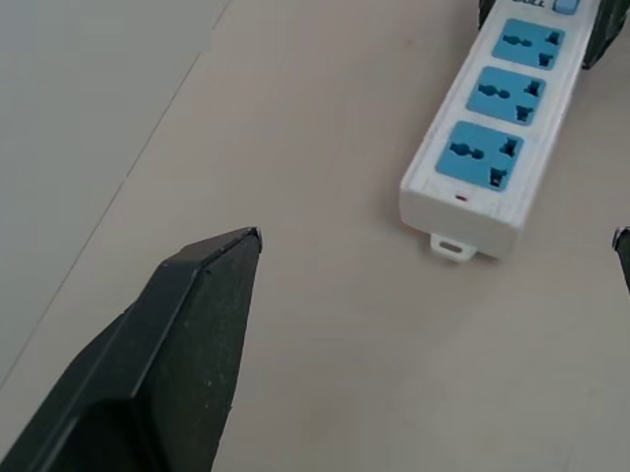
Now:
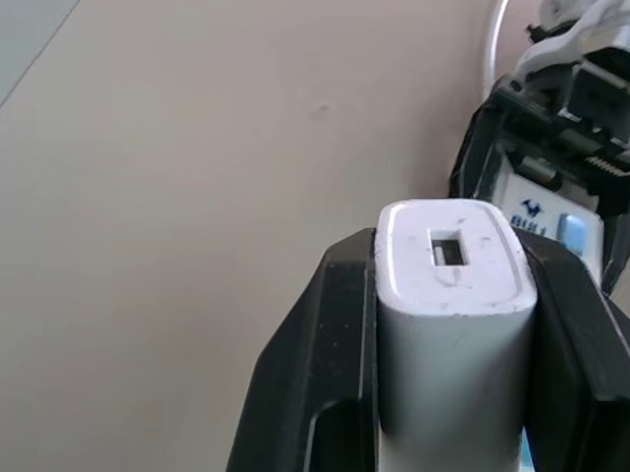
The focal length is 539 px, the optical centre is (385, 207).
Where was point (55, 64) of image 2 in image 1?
[199, 9]
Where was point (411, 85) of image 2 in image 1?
out of view
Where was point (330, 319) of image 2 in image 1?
on the gripper
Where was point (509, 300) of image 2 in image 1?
moved
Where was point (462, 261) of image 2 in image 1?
moved
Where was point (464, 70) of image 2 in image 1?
out of view
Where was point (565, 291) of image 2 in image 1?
on the gripper
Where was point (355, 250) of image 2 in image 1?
on the gripper
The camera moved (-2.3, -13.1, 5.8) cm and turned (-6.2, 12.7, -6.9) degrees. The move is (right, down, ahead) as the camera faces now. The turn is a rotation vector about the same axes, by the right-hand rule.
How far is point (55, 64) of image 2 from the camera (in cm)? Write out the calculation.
Match in image 1: (199, 9)
Lens distortion: too large to triangulate
Depth by eye ≈ 27.6 cm
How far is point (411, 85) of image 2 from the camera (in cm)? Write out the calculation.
Match in image 1: out of view, so can't triangulate
Depth by eye ≈ 31.4 cm
